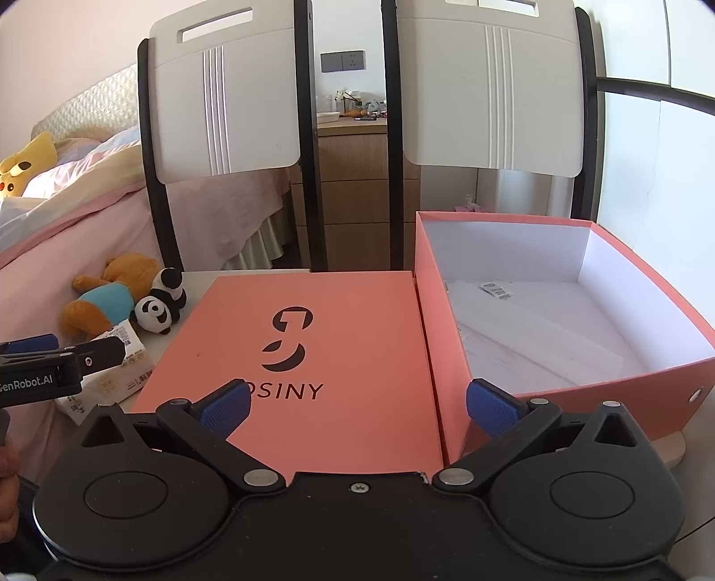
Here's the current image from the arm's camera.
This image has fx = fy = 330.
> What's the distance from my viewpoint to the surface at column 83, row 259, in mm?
approximately 388 millimeters
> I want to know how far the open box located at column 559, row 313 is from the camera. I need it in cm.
approximately 42.7 centimeters
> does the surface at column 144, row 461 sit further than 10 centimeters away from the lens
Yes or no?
no
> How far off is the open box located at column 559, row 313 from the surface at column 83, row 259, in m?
approximately 0.736 meters
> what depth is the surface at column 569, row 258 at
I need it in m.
approximately 0.471 meters
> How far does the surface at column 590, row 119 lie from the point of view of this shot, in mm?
approximately 371 millimeters
